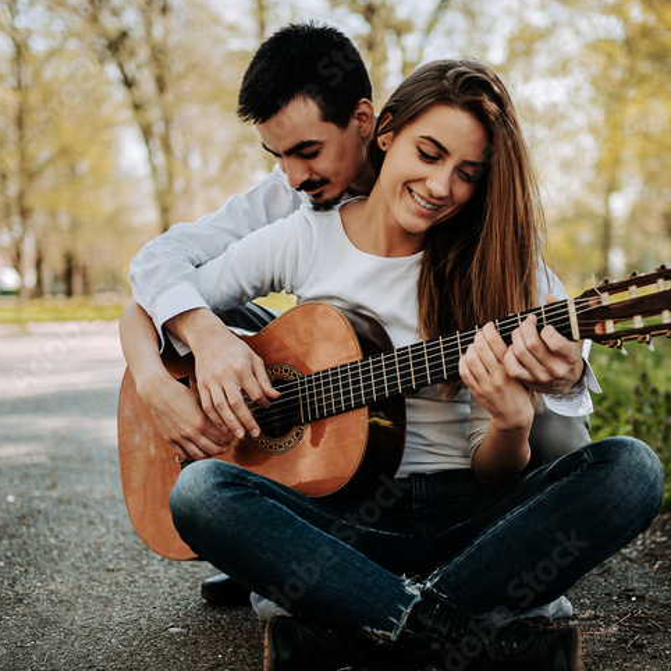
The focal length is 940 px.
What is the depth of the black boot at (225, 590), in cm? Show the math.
Edges: (200, 592), (249, 592)
Physical size ≈ 16.4 cm
Size in the image = 249 − 200 = 49 px
Depth = focal length × physical size ÷ size in the image = 940 × 16.4 ÷ 49 = 314.6 cm
